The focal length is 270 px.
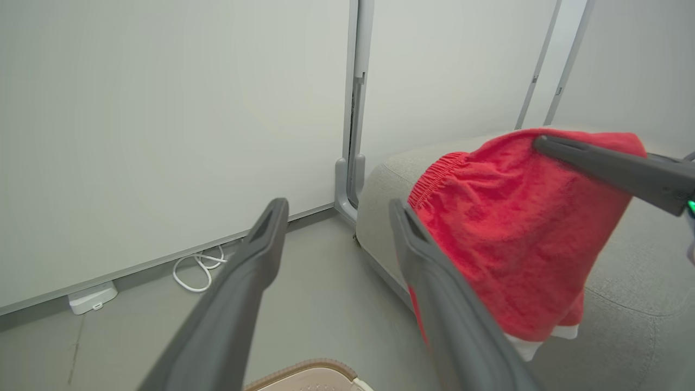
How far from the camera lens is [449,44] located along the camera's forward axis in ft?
2.96

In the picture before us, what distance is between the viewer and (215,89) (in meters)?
0.58

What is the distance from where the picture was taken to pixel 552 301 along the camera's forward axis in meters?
0.17

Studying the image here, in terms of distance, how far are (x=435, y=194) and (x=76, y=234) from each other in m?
0.74

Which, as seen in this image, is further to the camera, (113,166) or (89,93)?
(113,166)

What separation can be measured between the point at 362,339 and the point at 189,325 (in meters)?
0.62

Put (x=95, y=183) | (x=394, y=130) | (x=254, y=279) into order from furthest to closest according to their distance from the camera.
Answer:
(x=394, y=130), (x=95, y=183), (x=254, y=279)

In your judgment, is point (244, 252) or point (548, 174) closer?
point (244, 252)

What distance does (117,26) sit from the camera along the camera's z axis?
17.53 inches

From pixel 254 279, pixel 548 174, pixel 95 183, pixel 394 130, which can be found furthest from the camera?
pixel 394 130

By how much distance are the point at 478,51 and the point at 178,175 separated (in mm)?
1100

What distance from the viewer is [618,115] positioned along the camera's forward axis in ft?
3.36

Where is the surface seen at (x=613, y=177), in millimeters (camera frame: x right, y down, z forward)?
(146, -5, 138)

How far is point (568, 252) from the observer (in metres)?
0.16

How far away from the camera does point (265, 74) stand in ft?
2.05

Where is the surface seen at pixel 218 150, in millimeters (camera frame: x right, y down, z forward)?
(-313, -91, 638)

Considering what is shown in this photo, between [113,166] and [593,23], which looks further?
[593,23]

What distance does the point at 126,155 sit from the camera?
0.54 m

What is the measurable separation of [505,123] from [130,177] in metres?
1.54

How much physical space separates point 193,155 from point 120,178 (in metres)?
0.15

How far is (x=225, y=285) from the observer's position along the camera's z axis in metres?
0.07

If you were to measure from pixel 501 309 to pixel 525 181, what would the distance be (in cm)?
8.8

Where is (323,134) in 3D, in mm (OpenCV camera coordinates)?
(-71, -157, 789)
